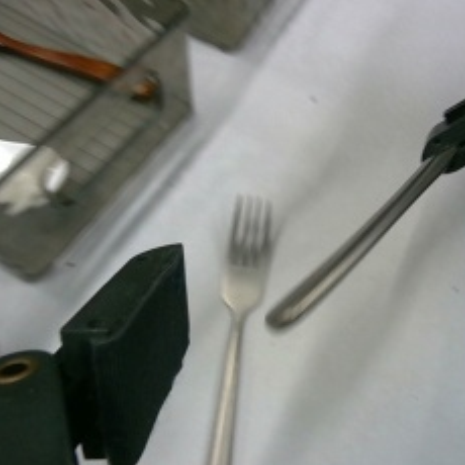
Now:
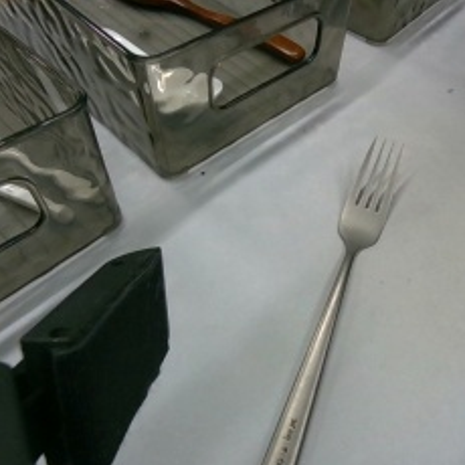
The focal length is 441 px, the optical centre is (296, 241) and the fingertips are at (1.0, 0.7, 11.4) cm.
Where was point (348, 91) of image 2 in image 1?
[209, 122]
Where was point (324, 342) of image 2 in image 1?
[228, 421]
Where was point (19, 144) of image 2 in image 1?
out of view
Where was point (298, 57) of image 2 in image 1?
[147, 95]
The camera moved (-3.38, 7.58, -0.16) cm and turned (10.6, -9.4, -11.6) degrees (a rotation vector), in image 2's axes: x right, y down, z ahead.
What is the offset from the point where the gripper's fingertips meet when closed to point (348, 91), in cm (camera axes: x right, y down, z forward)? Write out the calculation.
Match in image 1: (209, 122)
Lens distortion: small
Corrected for the turn = (209, 122) rotated by (-10.6, 9.4, 11.6) degrees = (300, 200)
Parallax in y = 200 - 91 = 109 px
Pixels from centre = 200 - 241 = -41 px
Depth = (focal length * move down - pixels from centre * move ahead) / parallax = (441 * 7.58 - (-41) * (-0.16)) / 109 = (3342.78 - 6.56) / 109 = 3336.22 / 109 = 30.6 cm
Right of the camera = (x - centre x) * depth / focal length = (348 - 296) * 30.6 / 441 = 3.6 cm
Down from the camera = (y - centre y) * depth / focal length = (91 - 241) * 30.6 / 441 = -10.4 cm
From the fingertips = (right, down, depth) - fingertips = (3.6, -10.4, 30.6) - (1.0, 0.7, 11.4) = (2.6, -11.1, 19.2) cm
Between the fingers? no
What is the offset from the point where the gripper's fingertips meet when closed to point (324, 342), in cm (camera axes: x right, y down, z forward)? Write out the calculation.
Match in image 1: (228, 421)
Lens distortion: small
Corrected for the turn = (228, 421) rotated by (-10.6, 9.4, 11.6) degrees = (252, 508)
Parallax in y = 508 - 342 = 166 px
Pixels from centre = 508 - 241 = 267 px
Depth = (focal length * move down - pixels from centre * move ahead) / parallax = (441 * 7.58 - 267 * (-0.16)) / 166 = (3342.78 - (-42.72)) / 166 = 3385.5 / 166 = 20.4 cm
Right of the camera = (x - centre x) * depth / focal length = (324 - 296) * 20.4 / 441 = 1.3 cm
Down from the camera = (y - centre y) * depth / focal length = (342 - 241) * 20.4 / 441 = 4.7 cm
From the fingertips = (right, down, depth) - fingertips = (1.3, 4.7, 20.4) - (1.0, 0.7, 11.4) = (0.3, 4.0, 9.0) cm
Between the fingers? no
